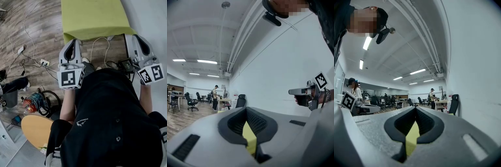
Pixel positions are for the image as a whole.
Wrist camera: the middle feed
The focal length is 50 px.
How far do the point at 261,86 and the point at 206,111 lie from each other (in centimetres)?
336.4

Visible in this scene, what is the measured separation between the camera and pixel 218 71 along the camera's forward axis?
4540 mm

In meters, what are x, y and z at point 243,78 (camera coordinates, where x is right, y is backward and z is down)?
(-0.303, -2.007, -0.211)

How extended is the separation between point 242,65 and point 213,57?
240.7 cm

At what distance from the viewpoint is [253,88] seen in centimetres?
132.4

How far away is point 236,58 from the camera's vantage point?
10.466 feet

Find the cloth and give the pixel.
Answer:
(250, 142)

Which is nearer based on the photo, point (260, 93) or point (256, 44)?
point (260, 93)

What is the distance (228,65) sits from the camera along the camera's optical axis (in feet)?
8.532

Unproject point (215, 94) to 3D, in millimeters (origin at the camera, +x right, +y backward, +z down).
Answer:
(-2235, -2683, 769)

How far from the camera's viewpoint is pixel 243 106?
56.20 inches

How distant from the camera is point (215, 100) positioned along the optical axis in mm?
2621

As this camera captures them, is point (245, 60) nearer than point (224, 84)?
Yes

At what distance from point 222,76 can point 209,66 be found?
6.225ft

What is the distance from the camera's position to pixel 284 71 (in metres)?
0.657

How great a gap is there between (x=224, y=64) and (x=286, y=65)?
4016mm

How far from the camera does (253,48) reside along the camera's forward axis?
4.910 ft

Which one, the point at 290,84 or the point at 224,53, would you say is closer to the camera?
the point at 290,84
